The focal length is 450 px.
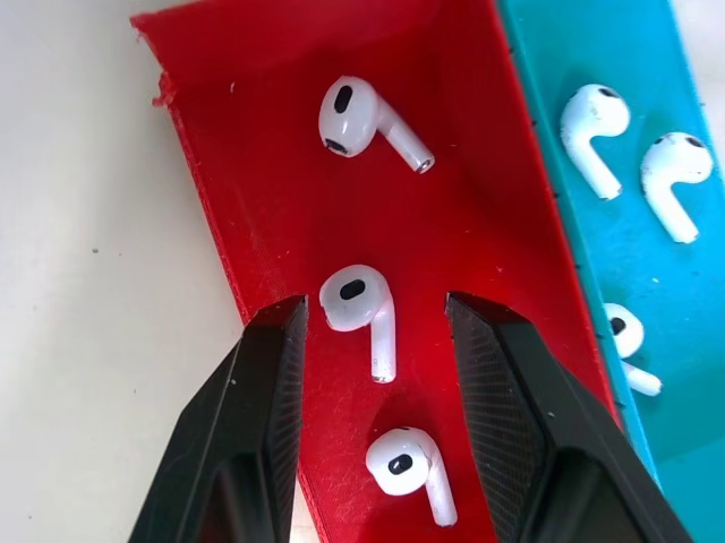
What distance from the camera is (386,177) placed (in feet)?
0.419

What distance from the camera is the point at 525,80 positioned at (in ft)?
0.320

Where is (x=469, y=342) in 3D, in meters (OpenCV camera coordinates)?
(0.022, 0.015, 0.088)

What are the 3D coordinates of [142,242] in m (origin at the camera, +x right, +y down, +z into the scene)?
(-0.060, -0.007, 0.123)

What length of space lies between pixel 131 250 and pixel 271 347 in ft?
0.233

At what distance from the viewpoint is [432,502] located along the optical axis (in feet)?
0.410

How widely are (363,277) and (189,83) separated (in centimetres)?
6.7

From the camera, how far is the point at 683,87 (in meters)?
0.141

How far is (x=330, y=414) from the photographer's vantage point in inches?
5.04

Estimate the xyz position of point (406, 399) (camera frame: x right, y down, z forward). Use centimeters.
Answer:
(1.4, 3.9, 13.0)

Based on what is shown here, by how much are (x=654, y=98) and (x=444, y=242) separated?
8.2cm

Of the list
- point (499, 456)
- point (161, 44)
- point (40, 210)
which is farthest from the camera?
point (40, 210)

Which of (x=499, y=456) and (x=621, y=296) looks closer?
(x=499, y=456)

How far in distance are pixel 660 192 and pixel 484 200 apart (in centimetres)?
5.6

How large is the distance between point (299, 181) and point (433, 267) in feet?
0.149

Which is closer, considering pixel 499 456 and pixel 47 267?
pixel 499 456

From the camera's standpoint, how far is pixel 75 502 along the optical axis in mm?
122

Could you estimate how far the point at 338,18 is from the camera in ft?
0.361

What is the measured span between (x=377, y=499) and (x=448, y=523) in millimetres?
21

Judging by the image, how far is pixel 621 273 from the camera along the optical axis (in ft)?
0.454

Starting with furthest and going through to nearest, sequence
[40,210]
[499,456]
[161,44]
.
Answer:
[40,210] > [161,44] > [499,456]

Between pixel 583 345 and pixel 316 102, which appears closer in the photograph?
pixel 583 345

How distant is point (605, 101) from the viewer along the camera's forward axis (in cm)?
12.4
